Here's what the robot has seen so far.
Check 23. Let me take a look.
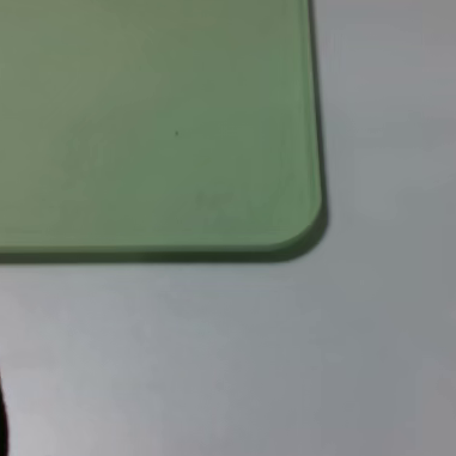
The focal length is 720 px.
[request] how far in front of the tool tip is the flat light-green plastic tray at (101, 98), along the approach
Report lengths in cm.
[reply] Approximately 34.7 centimeters
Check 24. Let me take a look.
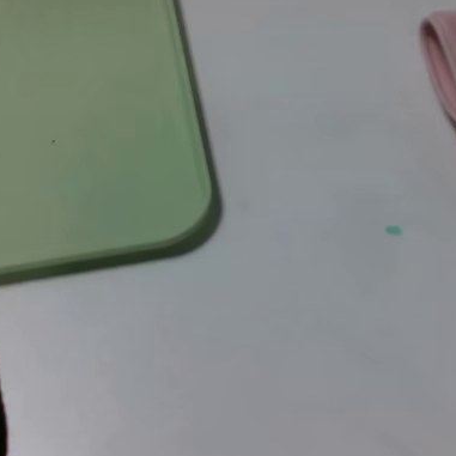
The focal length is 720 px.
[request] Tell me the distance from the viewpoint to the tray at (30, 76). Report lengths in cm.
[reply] Approximately 45.5 centimeters
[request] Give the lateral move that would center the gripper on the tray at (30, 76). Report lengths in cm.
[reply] Left 15.4 centimeters
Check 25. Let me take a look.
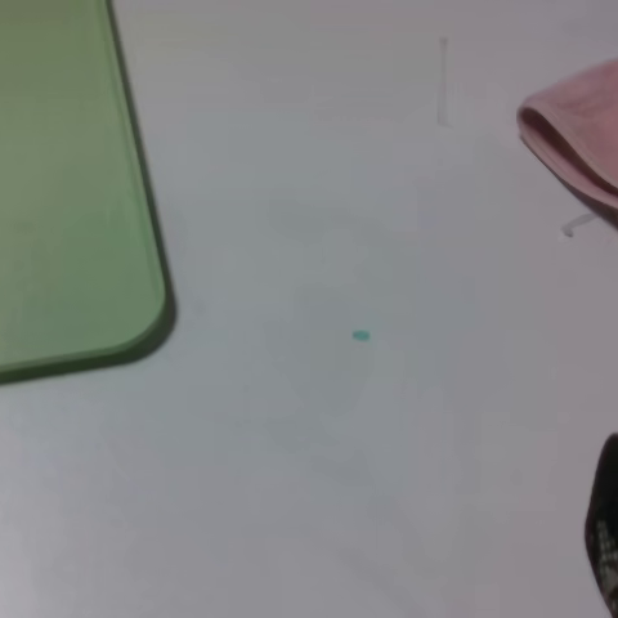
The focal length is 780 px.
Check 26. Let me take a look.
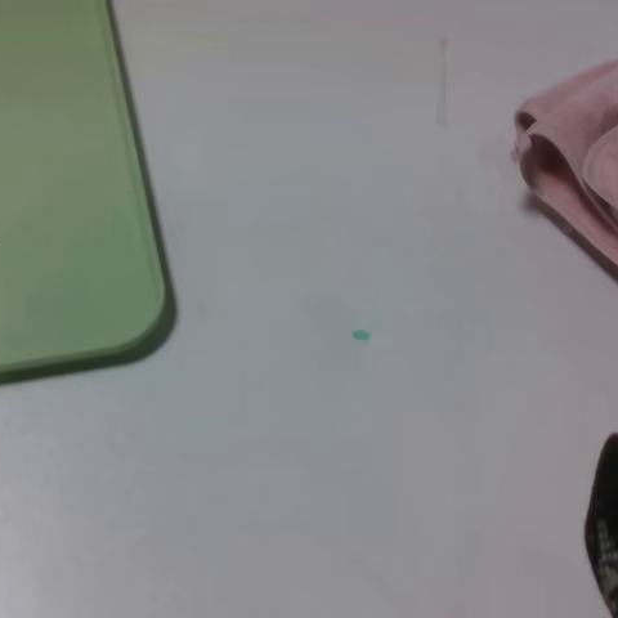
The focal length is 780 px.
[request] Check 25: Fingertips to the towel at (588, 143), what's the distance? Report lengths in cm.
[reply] Approximately 39.9 centimeters
